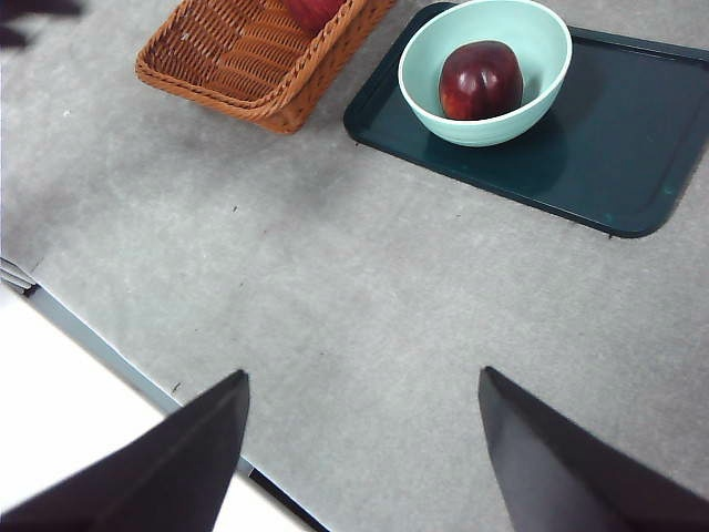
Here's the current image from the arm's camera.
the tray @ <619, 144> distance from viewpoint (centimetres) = 36
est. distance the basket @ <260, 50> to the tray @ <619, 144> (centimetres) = 36
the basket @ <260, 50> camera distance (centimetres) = 52
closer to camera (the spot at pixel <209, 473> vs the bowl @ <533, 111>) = spot at pixel <209, 473>
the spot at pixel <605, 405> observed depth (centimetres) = 29
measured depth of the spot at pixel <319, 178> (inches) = 17
